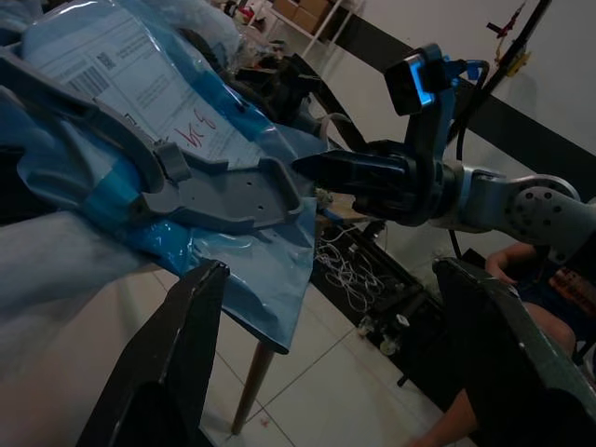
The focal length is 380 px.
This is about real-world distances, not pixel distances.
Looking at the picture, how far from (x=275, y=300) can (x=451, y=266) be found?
0.431 ft

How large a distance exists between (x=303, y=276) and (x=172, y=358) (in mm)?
177

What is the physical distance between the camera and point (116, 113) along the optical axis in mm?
178

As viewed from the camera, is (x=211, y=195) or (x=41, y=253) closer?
(x=41, y=253)

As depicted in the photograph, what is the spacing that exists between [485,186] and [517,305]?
0.269 m

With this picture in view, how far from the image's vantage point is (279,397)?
113.2cm

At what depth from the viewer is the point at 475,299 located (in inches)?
3.39

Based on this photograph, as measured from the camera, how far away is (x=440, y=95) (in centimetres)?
30.2

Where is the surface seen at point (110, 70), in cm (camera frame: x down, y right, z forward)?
(-7.7, -9.9, 19.4)

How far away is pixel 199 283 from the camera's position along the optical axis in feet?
0.293

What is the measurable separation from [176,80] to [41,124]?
109mm

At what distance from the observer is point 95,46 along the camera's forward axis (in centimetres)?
19.4

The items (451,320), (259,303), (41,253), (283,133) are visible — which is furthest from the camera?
(283,133)

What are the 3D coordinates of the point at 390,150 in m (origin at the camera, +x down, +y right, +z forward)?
(-0.058, 0.071, 0.310)

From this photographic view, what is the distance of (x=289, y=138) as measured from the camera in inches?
11.35

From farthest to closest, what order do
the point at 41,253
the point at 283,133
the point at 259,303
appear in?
the point at 283,133
the point at 259,303
the point at 41,253

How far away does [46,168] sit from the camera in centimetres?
15.8

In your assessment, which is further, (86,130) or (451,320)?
(86,130)

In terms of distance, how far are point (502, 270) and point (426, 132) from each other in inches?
53.52

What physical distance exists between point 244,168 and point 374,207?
0.115 m

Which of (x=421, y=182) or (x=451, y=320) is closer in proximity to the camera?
(x=451, y=320)

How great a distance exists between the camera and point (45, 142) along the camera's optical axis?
6.22 inches

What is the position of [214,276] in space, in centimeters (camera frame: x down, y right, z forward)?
(1.4, -2.3, 9.7)
